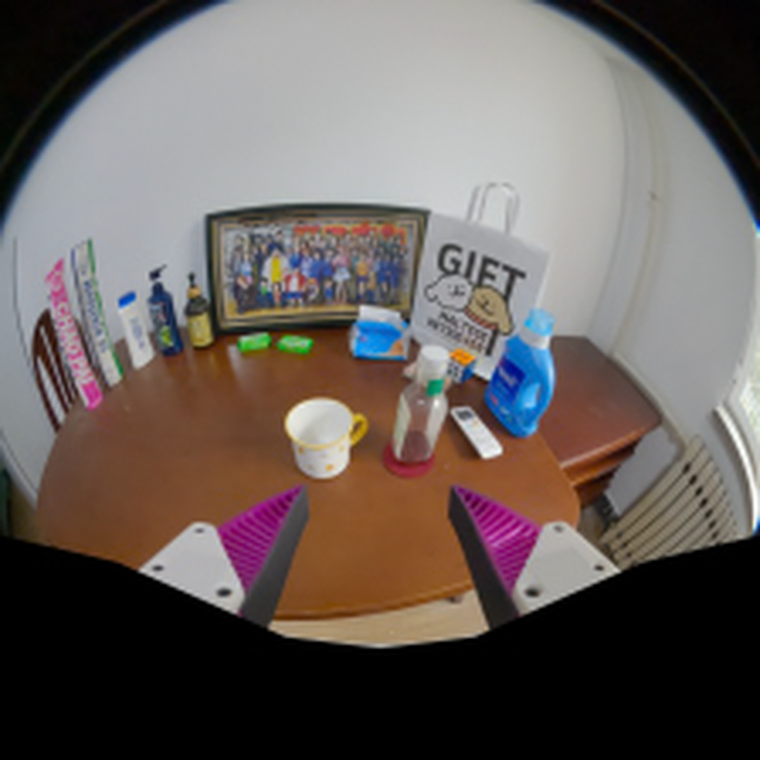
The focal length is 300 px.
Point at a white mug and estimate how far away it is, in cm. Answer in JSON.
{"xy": [324, 432], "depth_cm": 48.0}
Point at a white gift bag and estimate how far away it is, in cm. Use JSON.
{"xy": [476, 283], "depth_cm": 61.0}
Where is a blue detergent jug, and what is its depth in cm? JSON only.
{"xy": [520, 388], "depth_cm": 51.9}
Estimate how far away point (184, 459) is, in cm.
41.9
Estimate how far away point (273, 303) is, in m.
0.747
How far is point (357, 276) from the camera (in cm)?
77.4
